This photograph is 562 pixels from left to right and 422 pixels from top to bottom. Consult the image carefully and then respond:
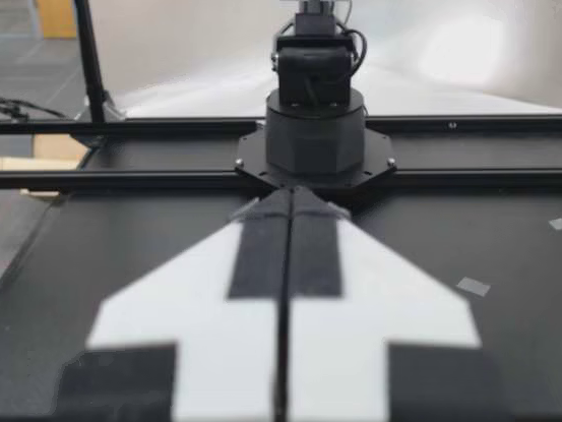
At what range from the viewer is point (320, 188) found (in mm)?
745

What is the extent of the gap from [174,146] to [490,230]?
0.462m

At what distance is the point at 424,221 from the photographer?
2.447 ft

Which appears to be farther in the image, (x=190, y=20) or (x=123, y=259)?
(x=190, y=20)

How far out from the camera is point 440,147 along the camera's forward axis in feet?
3.004

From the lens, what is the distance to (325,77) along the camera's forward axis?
0.725 metres

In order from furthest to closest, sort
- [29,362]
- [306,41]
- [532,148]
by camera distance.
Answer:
[532,148] → [306,41] → [29,362]

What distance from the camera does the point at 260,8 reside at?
3.212 feet

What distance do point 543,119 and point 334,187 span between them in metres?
0.402

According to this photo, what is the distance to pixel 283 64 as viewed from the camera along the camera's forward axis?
2.348ft

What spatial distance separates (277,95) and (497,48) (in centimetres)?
45.6

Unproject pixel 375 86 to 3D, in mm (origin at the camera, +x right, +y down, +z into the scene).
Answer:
(163, -214, 1118)

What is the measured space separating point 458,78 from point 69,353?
78.1cm

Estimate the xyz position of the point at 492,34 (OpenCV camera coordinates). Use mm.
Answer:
(337, -283, 1032)

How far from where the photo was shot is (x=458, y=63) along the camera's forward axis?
1.067 metres

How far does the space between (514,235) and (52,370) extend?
1.619 feet

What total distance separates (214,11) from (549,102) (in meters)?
0.560

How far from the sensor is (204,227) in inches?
29.50

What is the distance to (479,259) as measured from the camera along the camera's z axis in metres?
0.673

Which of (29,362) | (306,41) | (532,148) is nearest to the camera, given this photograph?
(29,362)

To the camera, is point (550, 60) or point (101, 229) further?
point (550, 60)

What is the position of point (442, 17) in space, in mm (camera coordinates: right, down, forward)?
(259, -311, 1039)
